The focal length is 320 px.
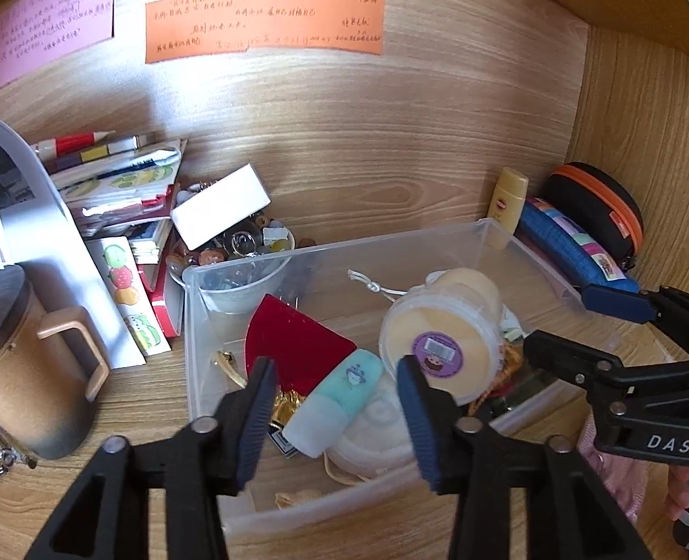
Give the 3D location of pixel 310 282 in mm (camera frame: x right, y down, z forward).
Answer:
(-25, 2, 235)

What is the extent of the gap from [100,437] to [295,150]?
294mm

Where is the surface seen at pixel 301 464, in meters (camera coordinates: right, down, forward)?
(-0.026, 0.113, 0.169)

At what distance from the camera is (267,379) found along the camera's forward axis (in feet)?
0.332

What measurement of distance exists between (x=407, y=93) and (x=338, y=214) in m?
0.146

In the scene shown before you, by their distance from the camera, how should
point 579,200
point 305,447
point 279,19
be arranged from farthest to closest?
1. point 579,200
2. point 279,19
3. point 305,447

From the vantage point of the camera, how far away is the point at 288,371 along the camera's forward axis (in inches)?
7.39

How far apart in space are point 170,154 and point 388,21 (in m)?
0.223

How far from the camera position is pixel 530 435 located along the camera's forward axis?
184 millimetres

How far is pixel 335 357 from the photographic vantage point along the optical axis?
20.9 cm

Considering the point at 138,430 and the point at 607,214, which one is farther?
the point at 607,214

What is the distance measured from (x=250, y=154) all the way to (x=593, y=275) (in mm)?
361

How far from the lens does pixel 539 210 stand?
0.333 m

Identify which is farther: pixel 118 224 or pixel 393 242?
pixel 393 242

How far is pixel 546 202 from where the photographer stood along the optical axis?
0.356 meters

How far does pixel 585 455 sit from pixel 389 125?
332 millimetres

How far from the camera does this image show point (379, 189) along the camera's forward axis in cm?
32.8

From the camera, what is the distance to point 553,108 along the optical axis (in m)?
0.316

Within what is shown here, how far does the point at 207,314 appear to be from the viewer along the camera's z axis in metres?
0.218

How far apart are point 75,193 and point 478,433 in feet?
0.782

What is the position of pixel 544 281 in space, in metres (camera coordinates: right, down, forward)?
(0.159, 0.001, 0.217)

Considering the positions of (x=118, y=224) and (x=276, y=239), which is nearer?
(x=118, y=224)

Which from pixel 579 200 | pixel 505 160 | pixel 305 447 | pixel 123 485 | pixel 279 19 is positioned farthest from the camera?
pixel 505 160
